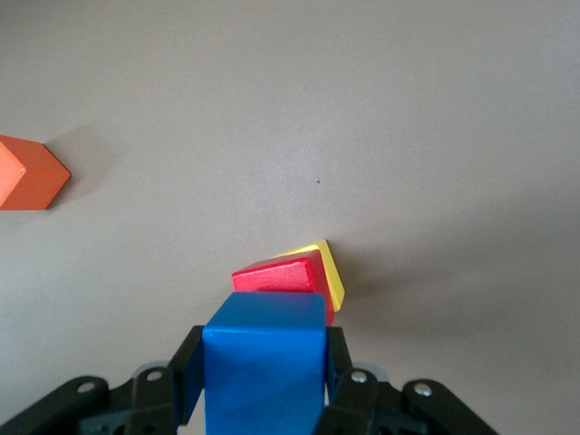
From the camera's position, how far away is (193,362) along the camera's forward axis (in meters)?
0.13

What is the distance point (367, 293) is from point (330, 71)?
18.7cm

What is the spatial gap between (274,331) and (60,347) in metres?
0.34

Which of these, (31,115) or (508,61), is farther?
(31,115)

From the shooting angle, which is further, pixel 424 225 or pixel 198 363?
pixel 424 225

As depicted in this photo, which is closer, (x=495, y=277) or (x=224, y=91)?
(x=495, y=277)

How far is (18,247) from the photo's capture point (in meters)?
0.37

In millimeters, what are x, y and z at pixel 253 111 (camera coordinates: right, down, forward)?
(-34, -95, 308)

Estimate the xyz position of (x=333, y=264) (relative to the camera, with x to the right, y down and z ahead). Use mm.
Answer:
(33, 37, 287)

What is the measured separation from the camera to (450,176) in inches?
10.78

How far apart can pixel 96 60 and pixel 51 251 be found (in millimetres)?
199

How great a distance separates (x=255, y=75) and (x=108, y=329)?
283mm

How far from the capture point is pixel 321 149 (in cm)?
29.5

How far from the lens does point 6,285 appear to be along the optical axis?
0.37 meters

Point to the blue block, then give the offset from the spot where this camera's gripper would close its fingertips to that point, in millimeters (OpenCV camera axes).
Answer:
[265,363], offset (0, -4, -29)

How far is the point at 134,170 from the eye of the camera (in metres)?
0.34

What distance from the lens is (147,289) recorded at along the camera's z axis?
1.101ft

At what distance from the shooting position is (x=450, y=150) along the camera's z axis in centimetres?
27.3
